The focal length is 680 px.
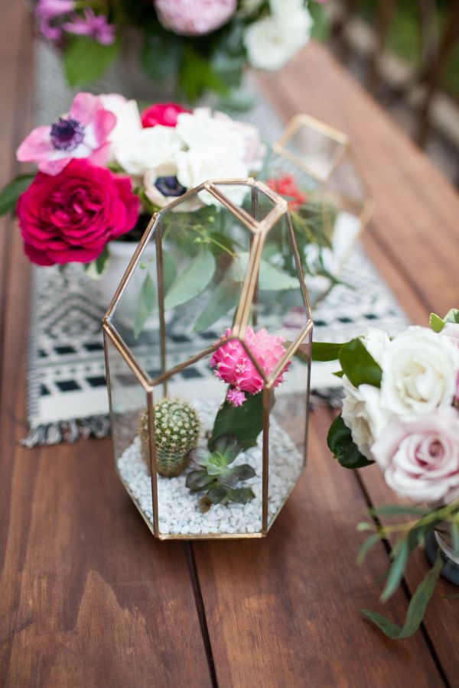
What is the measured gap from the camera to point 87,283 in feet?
3.16

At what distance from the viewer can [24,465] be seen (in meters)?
0.72

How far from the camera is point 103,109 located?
2.34 feet

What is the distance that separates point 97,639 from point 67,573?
0.24 ft

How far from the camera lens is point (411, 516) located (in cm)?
66

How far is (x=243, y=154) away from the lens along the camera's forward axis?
0.72 meters

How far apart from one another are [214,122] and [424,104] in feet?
5.04

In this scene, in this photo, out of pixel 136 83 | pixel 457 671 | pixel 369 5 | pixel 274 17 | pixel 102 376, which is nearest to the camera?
pixel 457 671

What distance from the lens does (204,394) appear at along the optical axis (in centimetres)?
78

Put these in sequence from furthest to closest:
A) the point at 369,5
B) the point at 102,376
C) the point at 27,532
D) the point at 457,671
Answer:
1. the point at 369,5
2. the point at 102,376
3. the point at 27,532
4. the point at 457,671

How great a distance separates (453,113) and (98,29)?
1.85 m

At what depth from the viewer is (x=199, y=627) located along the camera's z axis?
0.58 meters

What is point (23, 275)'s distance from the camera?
1.01 metres

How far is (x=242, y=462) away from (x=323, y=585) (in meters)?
0.13

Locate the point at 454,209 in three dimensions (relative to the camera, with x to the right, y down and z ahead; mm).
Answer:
(381, -228, 1148)

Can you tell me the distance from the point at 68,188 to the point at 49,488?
12.1 inches

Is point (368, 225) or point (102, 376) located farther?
point (368, 225)

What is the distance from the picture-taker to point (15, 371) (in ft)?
2.78

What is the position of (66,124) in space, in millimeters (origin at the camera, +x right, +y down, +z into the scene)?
(-169, -228, 704)

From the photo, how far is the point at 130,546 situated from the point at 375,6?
3.53 metres

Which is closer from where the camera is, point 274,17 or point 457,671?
point 457,671

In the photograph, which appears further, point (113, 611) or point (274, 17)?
point (274, 17)

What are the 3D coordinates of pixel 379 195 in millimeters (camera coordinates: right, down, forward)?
(260, -258, 1180)
